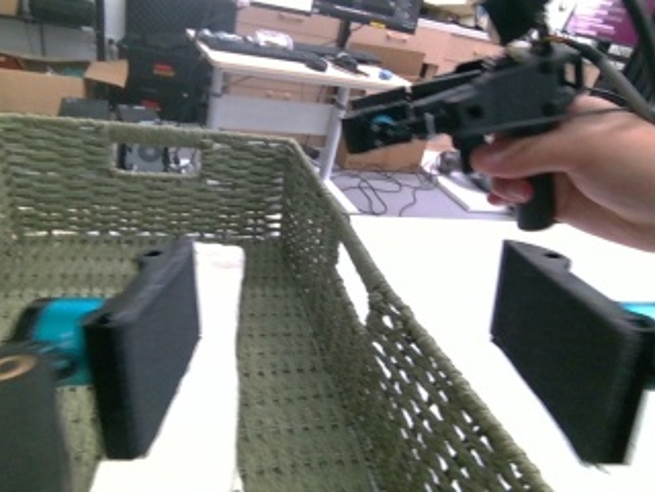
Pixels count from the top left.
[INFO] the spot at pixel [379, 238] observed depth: 0.564 meters
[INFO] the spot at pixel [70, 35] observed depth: 2.626 meters
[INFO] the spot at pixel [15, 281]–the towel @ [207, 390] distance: 0.196 meters
